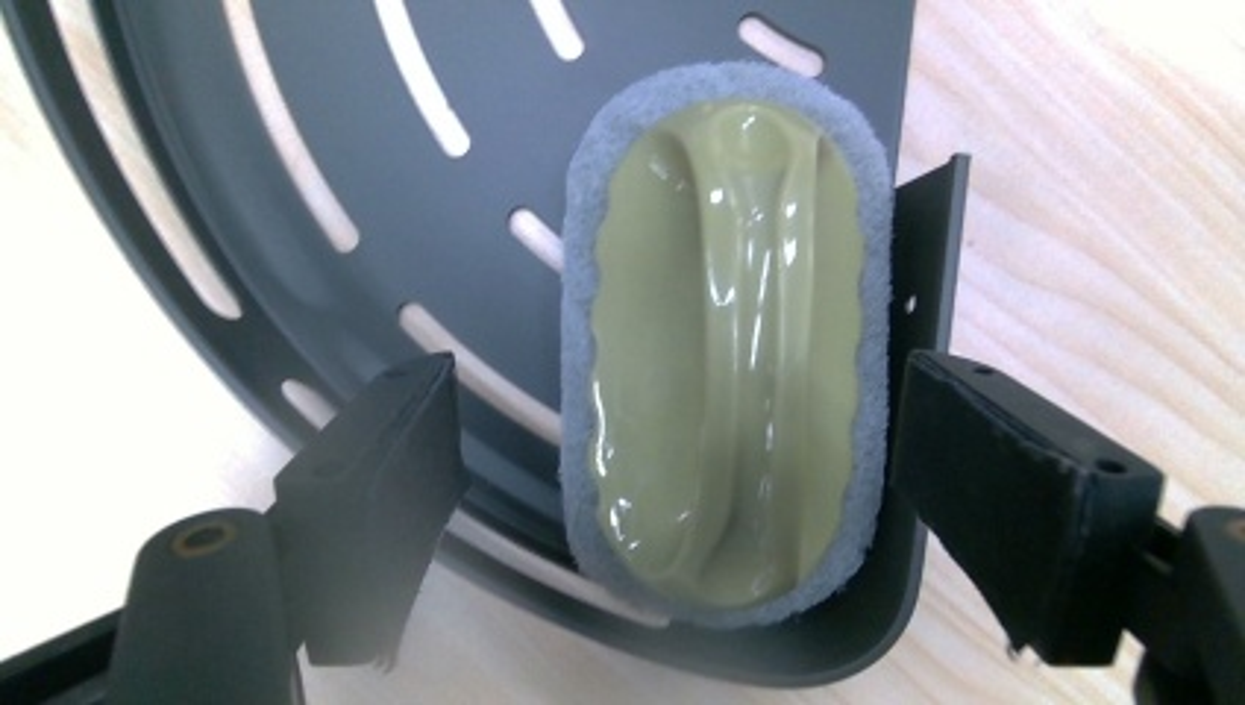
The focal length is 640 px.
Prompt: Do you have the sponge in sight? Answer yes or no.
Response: Yes.

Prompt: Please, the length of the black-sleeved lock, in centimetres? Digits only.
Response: Not in the image.

